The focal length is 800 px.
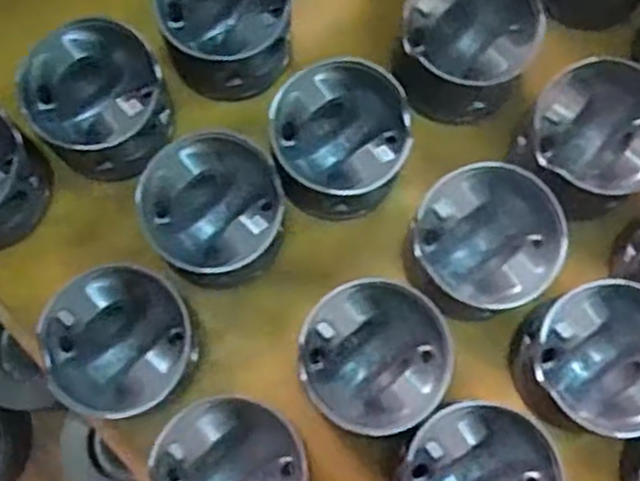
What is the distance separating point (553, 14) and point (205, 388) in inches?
14.29

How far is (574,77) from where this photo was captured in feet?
1.762

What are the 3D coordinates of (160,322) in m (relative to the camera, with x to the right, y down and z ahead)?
(-0.104, 0.054, 0.524)

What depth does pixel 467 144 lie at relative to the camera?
0.567 m

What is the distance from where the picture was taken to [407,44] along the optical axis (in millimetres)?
518

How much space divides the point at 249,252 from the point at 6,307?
0.190m

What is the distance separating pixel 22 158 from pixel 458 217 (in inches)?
11.07

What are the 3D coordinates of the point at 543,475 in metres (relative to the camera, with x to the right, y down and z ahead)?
(0.132, 0.139, 0.481)

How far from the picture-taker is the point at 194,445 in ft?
1.544

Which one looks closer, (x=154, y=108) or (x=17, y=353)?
(x=154, y=108)

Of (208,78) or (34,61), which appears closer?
(34,61)

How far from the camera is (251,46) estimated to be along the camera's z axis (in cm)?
51.9

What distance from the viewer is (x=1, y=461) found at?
561mm

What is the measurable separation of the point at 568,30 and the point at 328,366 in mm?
305

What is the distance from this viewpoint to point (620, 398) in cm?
47.9

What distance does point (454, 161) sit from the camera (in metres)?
0.567

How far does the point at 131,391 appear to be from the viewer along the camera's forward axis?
0.479 meters

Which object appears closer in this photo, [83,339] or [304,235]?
[83,339]

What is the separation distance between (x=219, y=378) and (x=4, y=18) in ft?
1.068

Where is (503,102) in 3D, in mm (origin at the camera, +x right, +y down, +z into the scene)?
(131, -98, 567)

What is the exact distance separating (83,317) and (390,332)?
0.195 m
